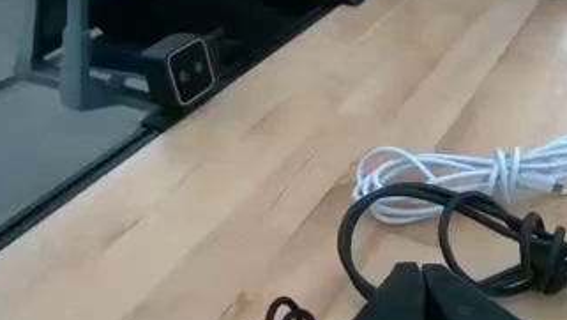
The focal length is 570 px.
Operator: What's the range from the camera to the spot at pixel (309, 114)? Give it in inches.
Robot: Around 17.8in.
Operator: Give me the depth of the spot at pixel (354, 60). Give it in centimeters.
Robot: About 52.0cm.
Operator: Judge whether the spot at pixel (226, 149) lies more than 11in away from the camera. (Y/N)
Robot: Y
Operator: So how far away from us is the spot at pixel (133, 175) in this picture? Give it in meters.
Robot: The spot at pixel (133, 175) sits about 0.406m away.
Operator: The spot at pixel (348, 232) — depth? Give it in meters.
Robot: Somewhere near 0.315m.
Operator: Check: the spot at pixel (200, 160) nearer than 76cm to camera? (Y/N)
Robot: Y
